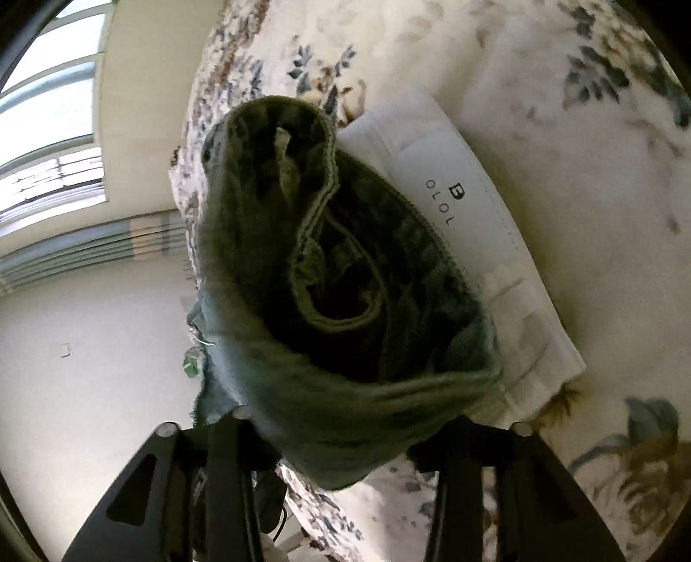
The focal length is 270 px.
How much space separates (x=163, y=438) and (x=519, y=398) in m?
0.135

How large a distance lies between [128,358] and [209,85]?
70.78 inches

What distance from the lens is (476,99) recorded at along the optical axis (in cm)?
9.5

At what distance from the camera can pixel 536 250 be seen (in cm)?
9.5

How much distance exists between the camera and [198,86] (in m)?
0.604

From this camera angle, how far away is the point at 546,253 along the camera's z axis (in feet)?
0.300

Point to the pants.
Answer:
[337, 281]

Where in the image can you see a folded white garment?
(467, 195)

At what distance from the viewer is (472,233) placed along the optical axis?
9.4 cm

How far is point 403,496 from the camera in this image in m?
0.188

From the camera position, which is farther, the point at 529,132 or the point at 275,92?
the point at 275,92

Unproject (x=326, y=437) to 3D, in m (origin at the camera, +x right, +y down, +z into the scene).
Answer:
(-0.004, 0.037, 0.062)

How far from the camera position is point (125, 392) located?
1279 mm

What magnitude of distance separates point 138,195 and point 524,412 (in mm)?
1930

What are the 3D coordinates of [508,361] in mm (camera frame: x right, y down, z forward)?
(68, 28, 92)

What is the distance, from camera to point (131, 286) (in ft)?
5.218

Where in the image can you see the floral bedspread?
(583, 143)

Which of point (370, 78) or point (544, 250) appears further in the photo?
point (370, 78)

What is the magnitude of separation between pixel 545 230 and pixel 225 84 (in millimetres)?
594

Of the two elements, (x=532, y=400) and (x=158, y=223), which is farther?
(x=158, y=223)
